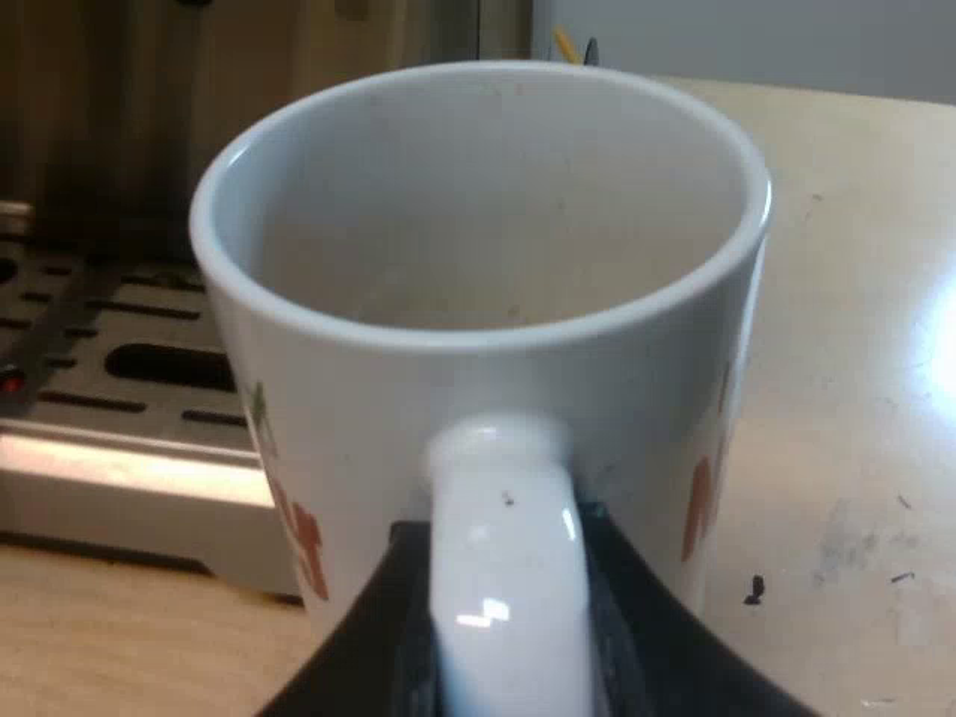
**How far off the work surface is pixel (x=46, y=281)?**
5.4 cm.

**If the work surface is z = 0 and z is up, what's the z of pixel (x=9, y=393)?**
5.4 cm.

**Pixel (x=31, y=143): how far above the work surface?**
8.9 cm.

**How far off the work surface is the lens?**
27.7 cm.

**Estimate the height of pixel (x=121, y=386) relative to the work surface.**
5.5 cm.

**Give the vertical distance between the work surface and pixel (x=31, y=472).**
4.9 cm.

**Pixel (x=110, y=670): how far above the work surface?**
0.0 cm.

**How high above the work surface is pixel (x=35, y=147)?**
8.7 cm.

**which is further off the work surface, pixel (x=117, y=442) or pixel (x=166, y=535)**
Pixel (x=117, y=442).

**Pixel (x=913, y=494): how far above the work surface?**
0.0 cm.

